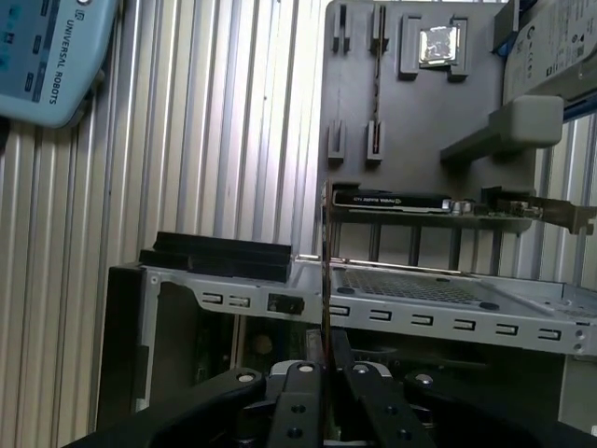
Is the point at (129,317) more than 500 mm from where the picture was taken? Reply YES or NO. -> NO
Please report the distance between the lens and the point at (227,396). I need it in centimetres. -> Estimated at 10.1 cm.
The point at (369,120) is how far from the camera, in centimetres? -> Maybe 35.4 cm.
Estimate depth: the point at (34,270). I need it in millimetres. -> Around 387 mm.
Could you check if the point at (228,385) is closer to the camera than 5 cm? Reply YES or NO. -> NO
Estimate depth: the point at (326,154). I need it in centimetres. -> Close to 36.0 cm.
